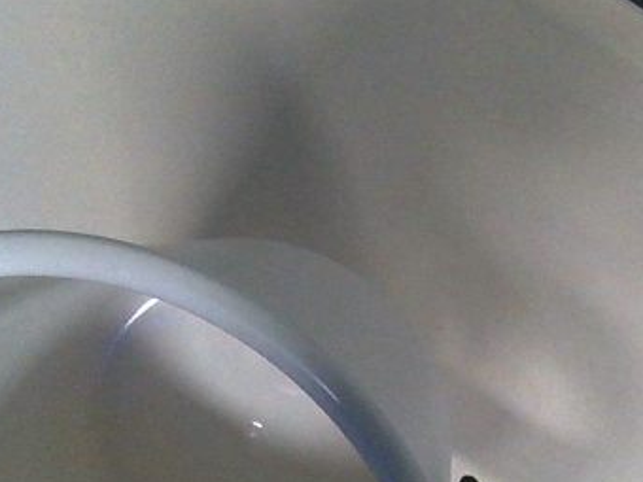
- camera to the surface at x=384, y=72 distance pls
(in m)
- 0.181 meters
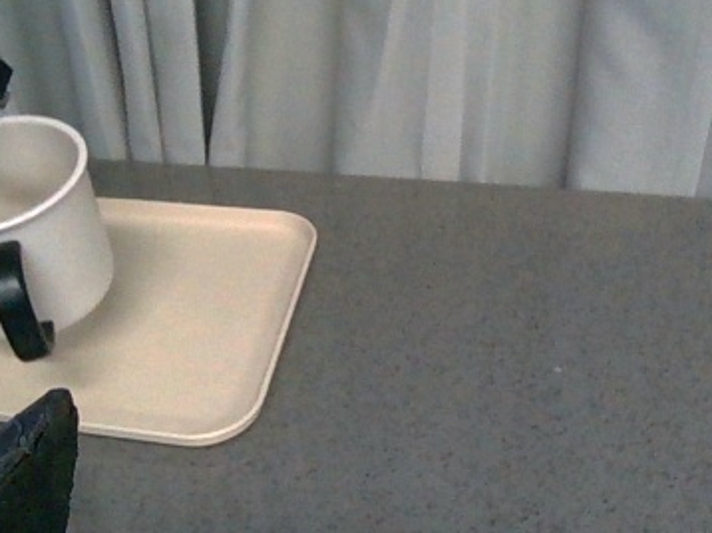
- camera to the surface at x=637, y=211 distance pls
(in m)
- 0.595 meters
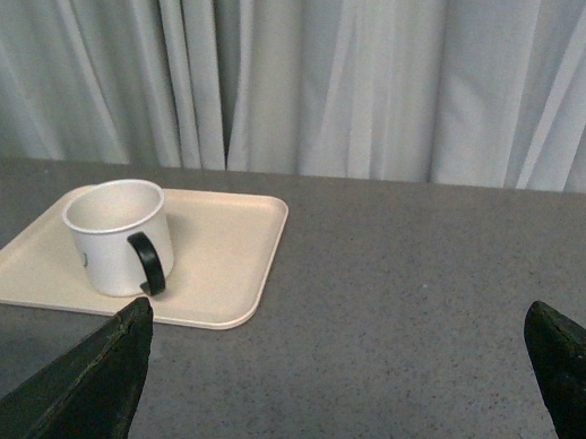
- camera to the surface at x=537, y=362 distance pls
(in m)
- 0.093 meters
